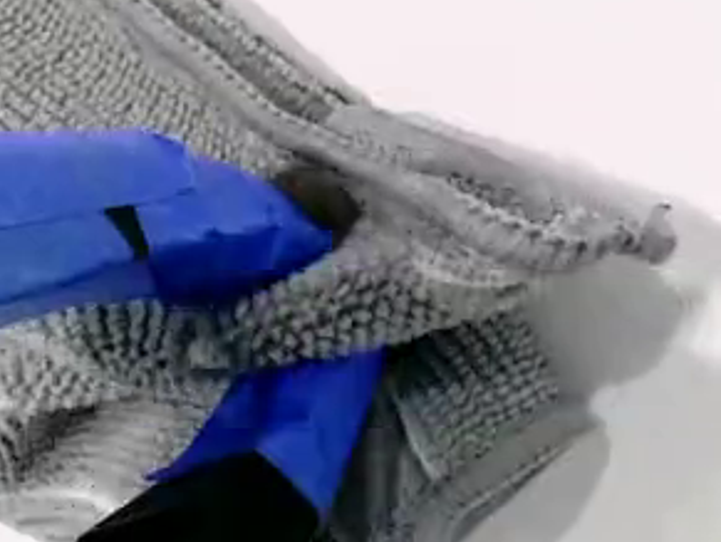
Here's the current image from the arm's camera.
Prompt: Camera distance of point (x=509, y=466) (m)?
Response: ~0.149 m.

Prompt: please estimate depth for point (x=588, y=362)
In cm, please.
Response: ~14.2 cm.

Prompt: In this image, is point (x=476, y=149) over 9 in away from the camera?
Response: Nope.

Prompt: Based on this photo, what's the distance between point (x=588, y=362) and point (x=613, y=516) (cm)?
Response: ~2.2 cm.

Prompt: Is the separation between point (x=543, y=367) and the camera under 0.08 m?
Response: Nope.

